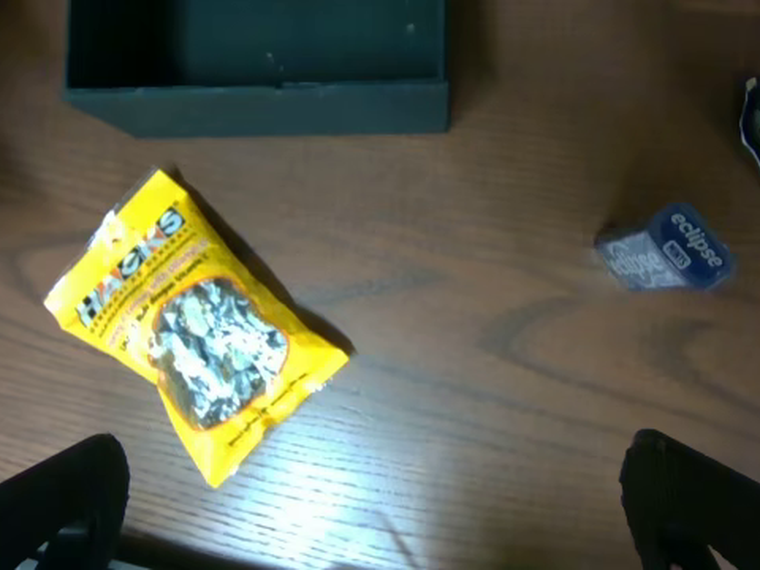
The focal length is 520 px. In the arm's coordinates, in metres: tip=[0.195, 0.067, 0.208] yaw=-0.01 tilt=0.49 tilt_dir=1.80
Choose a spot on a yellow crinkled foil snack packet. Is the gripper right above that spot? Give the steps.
Yellow crinkled foil snack packet: at (159, 298)
Going straight down, the gripper lands at: (417, 358)
Gap right in the image ≈ -0.148 m
Gap up in the image ≈ 0.036 m
Image right, in the arm's axes = (cos(yaw), sin(yaw)) = (cos(-0.01), sin(-0.01)) = (1.000, -0.010)
Image up, in the arm's axes = (-sin(yaw), cos(yaw)) = (0.010, 1.000)
Move = gap right * image right + gap up * image up = -0.148 * (1.000, -0.010) + 0.036 * (0.010, 1.000) = (-0.148, 0.037) m
Goal = tip + move = (0.195, 0.067) + (-0.148, 0.037) = (0.047, 0.104) m
Distance to move = sqrt((-0.148)^2 + 0.037^2) = 0.153 m
Lined up (within 0.02 m)? 0.153 >= 0.02, so no
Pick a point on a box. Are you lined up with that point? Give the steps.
Box: at (190, 68)
Going straight down, the gripper lands at: (417, 358)
Gap right in the image ≈ -0.145 m
Gap up in the image ≈ 0.185 m
Image right, in the arm's axes = (cos(yaw), sin(yaw)) = (cos(-0.01), sin(-0.01)) = (1.000, -0.010)
Image up, in the arm's axes = (-sin(yaw), cos(yaw)) = (0.010, 1.000)
Move = gap right * image right + gap up * image up = -0.145 * (1.000, -0.010) + 0.185 * (0.010, 1.000) = (-0.143, 0.186) m
Goal = tip + move = (0.195, 0.067) + (-0.143, 0.186) = (0.052, 0.253) m
Distance to move = sqrt((-0.143)^2 + 0.186^2) = 0.235 m
Lined up (within 0.02 m)? 0.235 >= 0.02, so no
